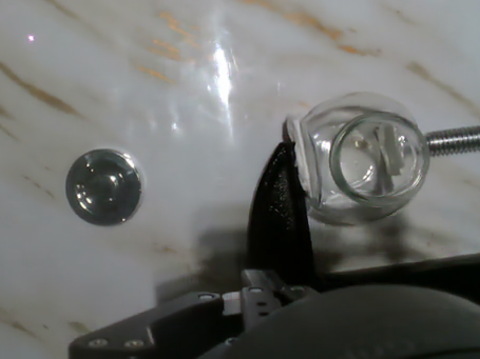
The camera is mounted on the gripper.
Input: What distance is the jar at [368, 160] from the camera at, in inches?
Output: The depth is 12.9 in.
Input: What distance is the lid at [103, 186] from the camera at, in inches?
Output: The depth is 13.4 in.
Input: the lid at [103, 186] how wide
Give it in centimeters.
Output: Best guess: 5.5 cm.
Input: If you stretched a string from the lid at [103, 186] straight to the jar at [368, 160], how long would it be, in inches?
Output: Straight line: 7.3 in.
